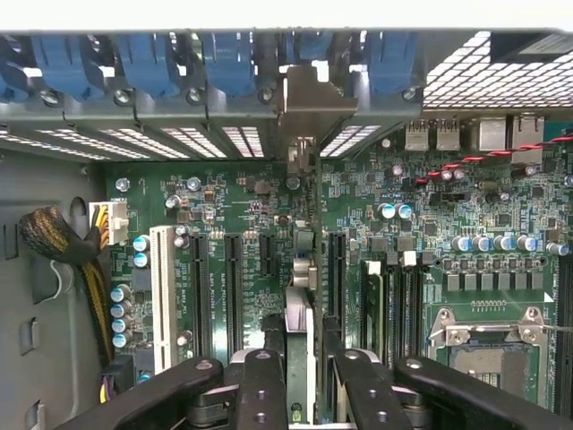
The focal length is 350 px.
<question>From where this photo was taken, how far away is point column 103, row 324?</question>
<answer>Somewhere near 7.9 inches.</answer>
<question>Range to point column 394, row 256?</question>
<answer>Approximately 7.7 inches.</answer>
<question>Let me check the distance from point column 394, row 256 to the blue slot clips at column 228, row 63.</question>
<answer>approx 5.7 inches</answer>
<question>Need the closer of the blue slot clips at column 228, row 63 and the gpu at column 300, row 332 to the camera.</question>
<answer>I'd say the blue slot clips.</answer>
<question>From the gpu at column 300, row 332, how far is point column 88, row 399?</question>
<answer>It comes to 5.6 inches.</answer>
